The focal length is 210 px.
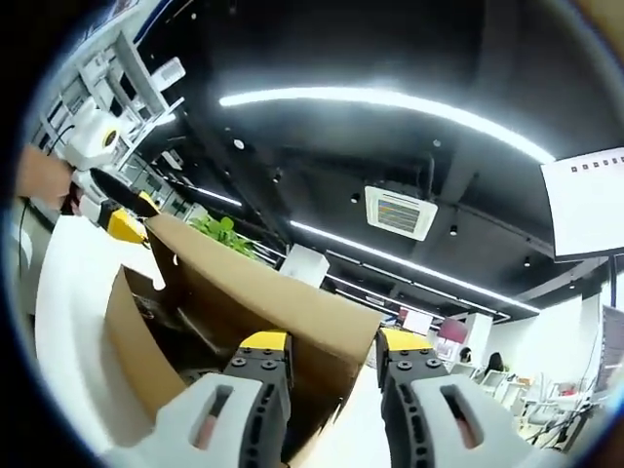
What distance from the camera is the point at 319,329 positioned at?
0.10 meters

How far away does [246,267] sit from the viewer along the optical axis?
0.15 m

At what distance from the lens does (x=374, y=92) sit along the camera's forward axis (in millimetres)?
1434

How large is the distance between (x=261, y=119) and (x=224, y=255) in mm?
2940

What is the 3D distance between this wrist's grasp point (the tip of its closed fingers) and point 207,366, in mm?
168

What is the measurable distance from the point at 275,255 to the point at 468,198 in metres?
5.60

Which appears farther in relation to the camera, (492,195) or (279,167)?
(279,167)

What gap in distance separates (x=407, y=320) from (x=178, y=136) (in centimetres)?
603.0

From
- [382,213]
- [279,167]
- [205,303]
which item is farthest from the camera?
[279,167]

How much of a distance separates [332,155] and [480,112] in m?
1.91

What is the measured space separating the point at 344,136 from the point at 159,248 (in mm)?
2412

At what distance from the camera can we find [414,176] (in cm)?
232.0

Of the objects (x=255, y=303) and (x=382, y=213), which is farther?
(x=382, y=213)

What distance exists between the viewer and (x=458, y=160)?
6.024 ft

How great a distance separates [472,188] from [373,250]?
255.6 centimetres

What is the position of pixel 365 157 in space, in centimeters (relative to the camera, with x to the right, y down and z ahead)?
(45.2, -100.4, 241.1)

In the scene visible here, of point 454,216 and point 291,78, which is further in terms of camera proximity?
point 454,216

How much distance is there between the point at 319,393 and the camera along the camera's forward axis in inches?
7.16

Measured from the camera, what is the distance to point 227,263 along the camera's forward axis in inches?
5.79

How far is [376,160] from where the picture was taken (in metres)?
2.38

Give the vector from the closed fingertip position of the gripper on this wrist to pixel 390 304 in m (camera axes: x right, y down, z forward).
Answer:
(1.883, 2.020, 5.778)

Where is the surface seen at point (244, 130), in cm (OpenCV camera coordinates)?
(-133.4, -168.8, 270.5)

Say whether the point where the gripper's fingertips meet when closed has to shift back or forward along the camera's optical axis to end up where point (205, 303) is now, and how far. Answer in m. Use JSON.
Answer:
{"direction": "forward", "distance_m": 0.137}

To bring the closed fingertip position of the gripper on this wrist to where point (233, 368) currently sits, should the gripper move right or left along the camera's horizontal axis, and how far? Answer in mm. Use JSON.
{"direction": "left", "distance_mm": 48}

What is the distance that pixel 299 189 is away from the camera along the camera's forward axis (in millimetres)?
3571

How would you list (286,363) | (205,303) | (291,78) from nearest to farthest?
1. (286,363)
2. (205,303)
3. (291,78)

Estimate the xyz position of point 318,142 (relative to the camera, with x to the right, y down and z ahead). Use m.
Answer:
(-0.141, -1.243, 2.490)
